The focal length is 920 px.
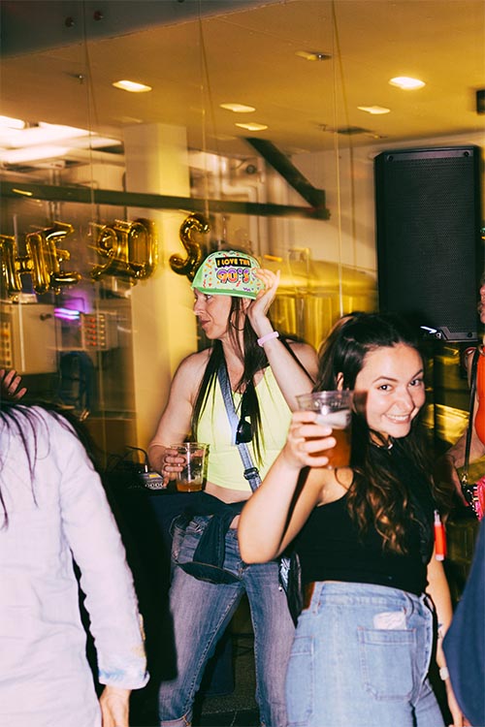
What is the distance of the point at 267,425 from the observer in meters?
3.05

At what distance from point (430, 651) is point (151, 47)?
446cm

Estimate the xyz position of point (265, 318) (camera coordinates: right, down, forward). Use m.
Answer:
(0.08, -0.15, 3.09)

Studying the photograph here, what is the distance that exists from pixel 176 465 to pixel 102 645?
1.54 meters

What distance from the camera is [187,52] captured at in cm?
561

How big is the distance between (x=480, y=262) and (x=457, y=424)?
3.40 meters

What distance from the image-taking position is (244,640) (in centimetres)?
466

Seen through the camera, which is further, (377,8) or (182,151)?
(182,151)

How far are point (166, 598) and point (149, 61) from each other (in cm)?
352

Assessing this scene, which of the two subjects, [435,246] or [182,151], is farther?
[182,151]

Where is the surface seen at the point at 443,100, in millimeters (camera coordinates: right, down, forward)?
(1393, -1823, 6336)

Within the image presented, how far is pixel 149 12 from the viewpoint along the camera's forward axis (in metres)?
5.10

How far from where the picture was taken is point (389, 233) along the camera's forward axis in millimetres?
3738

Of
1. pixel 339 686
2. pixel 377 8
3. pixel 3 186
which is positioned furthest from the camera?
pixel 3 186

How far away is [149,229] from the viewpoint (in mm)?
7027

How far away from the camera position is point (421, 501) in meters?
2.09

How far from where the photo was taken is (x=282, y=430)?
3049 millimetres

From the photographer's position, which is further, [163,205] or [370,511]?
[163,205]

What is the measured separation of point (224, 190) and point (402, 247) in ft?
11.6

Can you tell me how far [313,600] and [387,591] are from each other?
154 mm

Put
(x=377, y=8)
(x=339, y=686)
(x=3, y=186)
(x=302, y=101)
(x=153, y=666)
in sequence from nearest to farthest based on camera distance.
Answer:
(x=339, y=686) < (x=153, y=666) < (x=377, y=8) < (x=302, y=101) < (x=3, y=186)

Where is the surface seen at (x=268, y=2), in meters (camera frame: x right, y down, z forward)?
(0.13, -1.86, 4.71)

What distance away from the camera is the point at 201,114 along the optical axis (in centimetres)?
661
